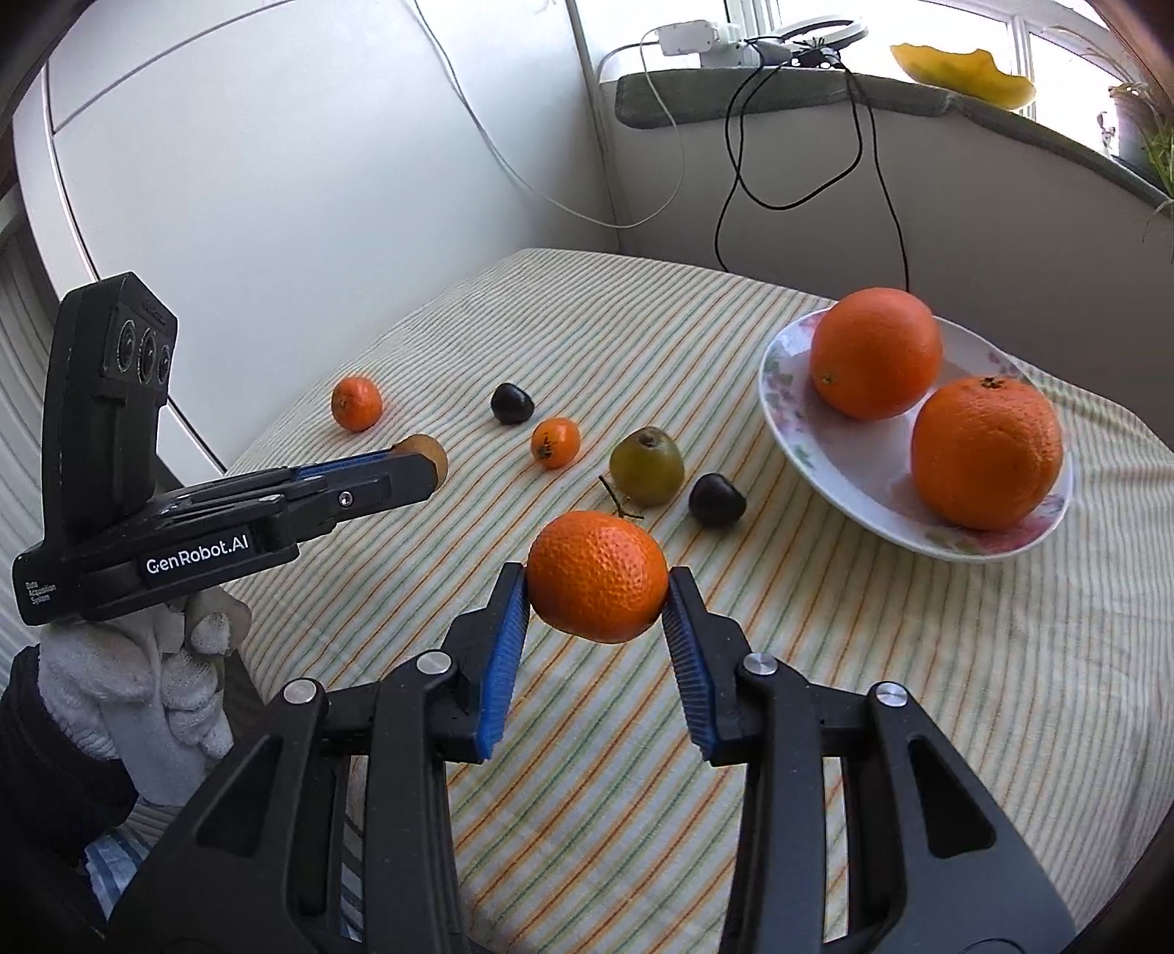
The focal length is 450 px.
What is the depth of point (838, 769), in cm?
10.9
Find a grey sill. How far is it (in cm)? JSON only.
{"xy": [695, 94], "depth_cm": 39.9}
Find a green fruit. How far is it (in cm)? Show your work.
Location: (646, 461)
Endpoints: (630, 434), (664, 503)
Size in pixels = sqrt((664 - 630)^2 + (503 - 434)^2) = 77 px
True size: about 3.4 cm
Distance = focal length * true size / size in pixels = 450 * 3.4 / 77 = 19.9 cm
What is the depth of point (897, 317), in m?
0.164
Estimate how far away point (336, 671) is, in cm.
16.6
